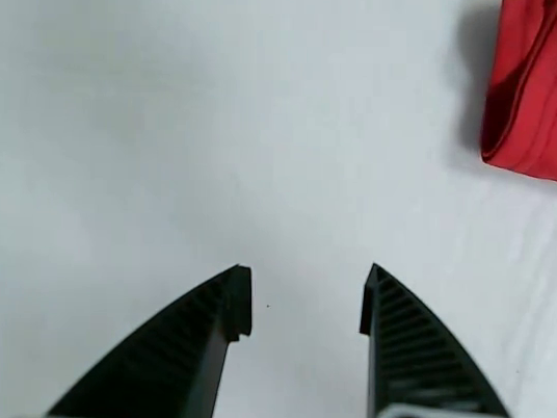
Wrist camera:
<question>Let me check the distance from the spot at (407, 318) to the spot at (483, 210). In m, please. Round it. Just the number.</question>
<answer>0.14</answer>
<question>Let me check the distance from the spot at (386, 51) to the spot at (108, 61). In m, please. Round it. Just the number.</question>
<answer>0.14</answer>
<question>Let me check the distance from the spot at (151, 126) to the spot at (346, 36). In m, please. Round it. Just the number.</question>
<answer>0.11</answer>
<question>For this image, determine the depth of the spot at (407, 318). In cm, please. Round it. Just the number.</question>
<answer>11</answer>
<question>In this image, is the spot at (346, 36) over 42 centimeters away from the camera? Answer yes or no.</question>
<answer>no</answer>
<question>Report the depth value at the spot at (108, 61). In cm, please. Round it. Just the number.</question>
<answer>25</answer>
